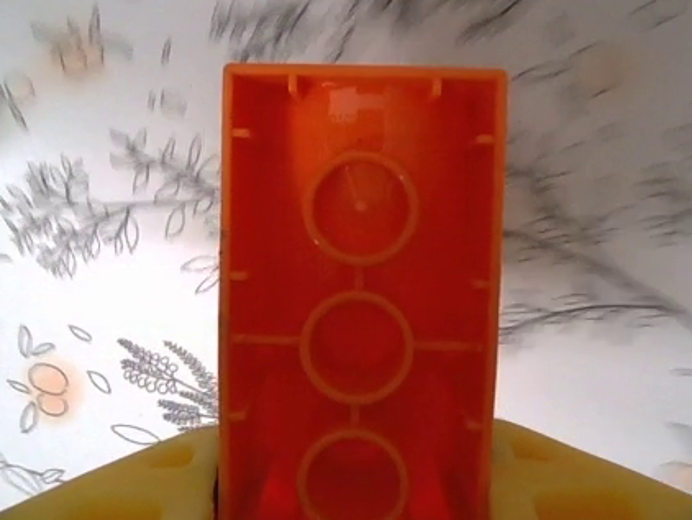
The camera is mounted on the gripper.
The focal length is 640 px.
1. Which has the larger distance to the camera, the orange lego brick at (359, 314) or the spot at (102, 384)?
the spot at (102, 384)
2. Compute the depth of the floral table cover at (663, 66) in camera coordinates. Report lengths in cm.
about 11.2 centimetres
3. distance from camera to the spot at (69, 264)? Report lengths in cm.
about 13.4 centimetres
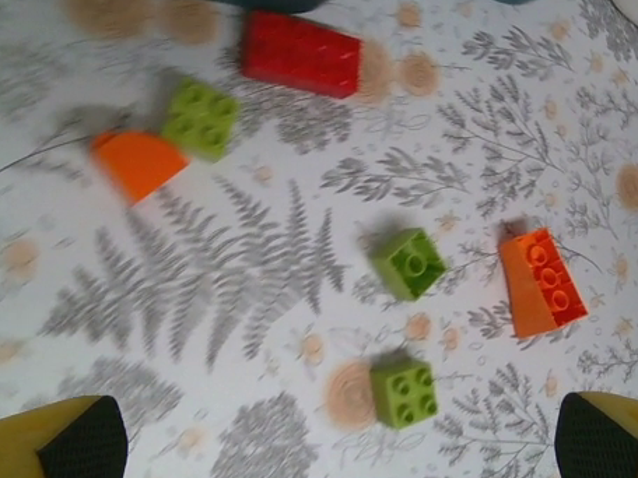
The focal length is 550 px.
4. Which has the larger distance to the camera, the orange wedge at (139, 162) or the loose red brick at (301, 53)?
the loose red brick
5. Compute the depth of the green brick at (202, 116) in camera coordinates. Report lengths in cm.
about 26.7 centimetres
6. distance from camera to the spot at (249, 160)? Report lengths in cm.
about 29.7 centimetres
